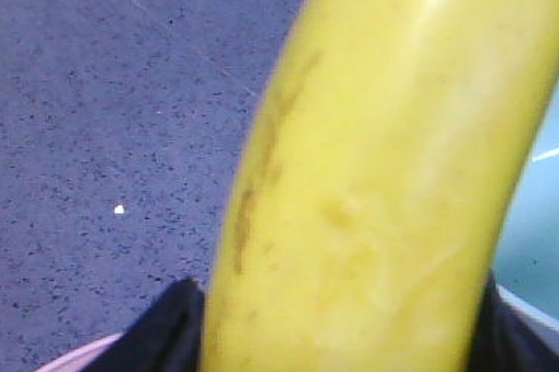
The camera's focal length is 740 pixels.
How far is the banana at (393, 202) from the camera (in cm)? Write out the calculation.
True span ~ 3.5 cm
Edge pixels: (242, 160), (497, 231)
Span in the image = sqrt((497 - 242)**2 + (231 - 160)**2) = 265 px
Distance = focal length * true span / span in the image = 740 * 3.5 / 265 = 9.8 cm
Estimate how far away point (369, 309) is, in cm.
9.0
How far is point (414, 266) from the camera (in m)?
0.092
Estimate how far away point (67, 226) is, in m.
0.364
